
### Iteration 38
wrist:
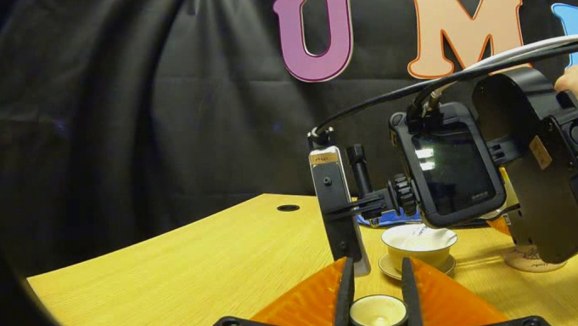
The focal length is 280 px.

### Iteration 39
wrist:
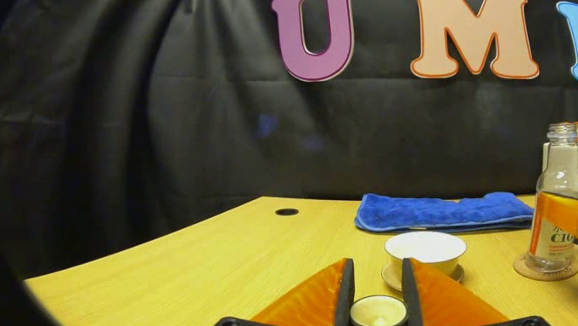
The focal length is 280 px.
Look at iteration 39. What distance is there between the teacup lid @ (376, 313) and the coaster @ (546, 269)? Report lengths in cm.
26.1 centimeters
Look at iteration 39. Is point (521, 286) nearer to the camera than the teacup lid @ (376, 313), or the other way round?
the teacup lid @ (376, 313)
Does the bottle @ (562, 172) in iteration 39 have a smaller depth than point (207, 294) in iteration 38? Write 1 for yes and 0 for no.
1
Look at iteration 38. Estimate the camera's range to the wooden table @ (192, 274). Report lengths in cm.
31.5 centimeters
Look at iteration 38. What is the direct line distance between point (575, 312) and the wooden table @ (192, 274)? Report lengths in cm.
42.6 centimeters
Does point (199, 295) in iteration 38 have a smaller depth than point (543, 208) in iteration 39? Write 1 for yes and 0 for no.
0
